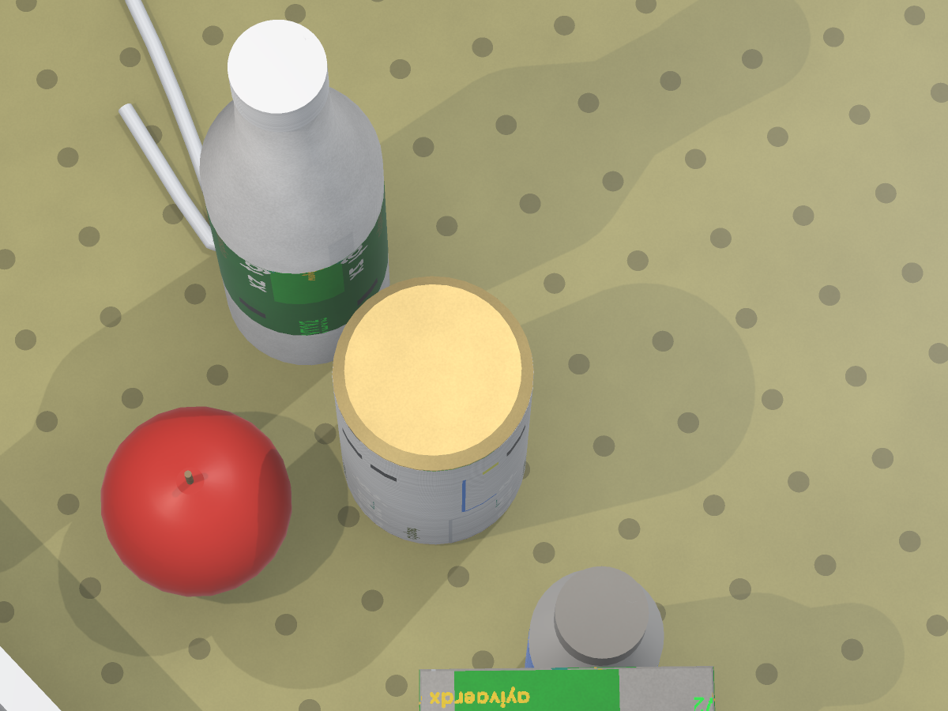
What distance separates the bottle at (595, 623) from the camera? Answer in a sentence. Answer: The depth of the bottle at (595, 623) is 1.073 m.
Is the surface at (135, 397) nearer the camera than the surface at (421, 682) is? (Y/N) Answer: N
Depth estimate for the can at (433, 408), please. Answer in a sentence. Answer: Along the camera's viewing axis, the can at (433, 408) is 1.095 m out.
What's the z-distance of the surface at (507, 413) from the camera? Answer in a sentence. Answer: The surface at (507, 413) sits 1.095 m from the camera.
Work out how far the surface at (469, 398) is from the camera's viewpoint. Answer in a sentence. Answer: The surface at (469, 398) has a depth from the camera of 1.096 m.
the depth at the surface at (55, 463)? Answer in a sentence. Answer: The surface at (55, 463) sits 1.214 m from the camera.
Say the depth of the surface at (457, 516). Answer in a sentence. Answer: From where the picture was taken, the surface at (457, 516) is about 1.163 m away.
